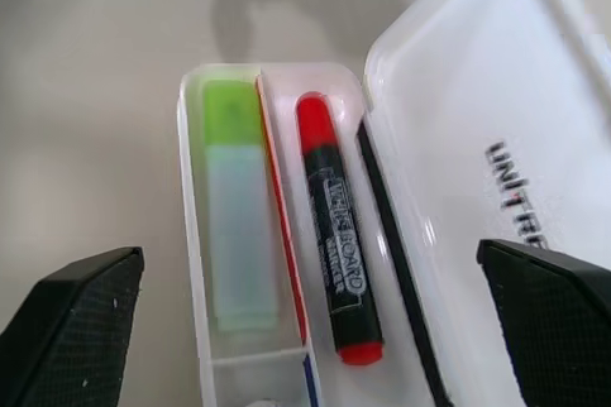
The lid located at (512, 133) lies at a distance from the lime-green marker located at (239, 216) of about 0.112 m.
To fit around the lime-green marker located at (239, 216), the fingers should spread 0.026 m.
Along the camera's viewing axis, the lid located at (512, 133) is 0.182 m out.
